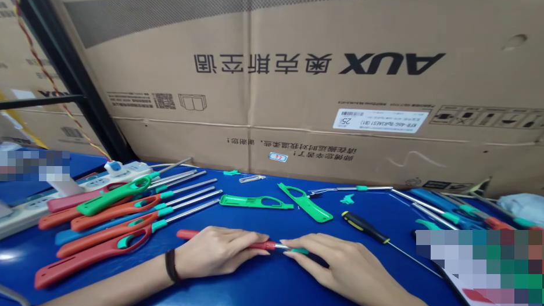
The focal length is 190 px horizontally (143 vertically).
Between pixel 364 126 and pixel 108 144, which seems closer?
pixel 364 126

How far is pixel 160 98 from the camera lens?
40.4 centimetres

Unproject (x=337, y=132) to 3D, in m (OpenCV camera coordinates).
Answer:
(0.128, -0.051, 0.392)

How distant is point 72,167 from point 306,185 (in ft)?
2.049

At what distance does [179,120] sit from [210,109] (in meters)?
0.089

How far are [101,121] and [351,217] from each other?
0.635 m

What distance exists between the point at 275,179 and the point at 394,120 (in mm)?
288

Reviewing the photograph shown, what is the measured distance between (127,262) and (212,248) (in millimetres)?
150

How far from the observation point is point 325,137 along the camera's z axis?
0.403 metres

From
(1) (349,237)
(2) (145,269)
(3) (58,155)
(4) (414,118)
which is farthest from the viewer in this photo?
(3) (58,155)

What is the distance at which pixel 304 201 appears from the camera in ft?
1.274

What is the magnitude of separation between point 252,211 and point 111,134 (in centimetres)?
46.2

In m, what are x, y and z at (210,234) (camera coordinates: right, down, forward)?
(-0.079, 0.139, 0.219)

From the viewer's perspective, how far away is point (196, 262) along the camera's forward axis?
198 millimetres

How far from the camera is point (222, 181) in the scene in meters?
0.442

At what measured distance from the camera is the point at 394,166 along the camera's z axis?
42.9 centimetres

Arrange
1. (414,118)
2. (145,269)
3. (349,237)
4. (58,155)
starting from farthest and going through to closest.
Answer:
(58,155) → (414,118) → (349,237) → (145,269)

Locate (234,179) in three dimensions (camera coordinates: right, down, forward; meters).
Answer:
(-0.097, 0.091, 0.459)

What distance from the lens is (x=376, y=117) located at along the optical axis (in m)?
0.365

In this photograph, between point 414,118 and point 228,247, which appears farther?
point 414,118

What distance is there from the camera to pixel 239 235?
225 mm

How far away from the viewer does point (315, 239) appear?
0.222 meters

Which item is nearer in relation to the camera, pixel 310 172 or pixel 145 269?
pixel 145 269
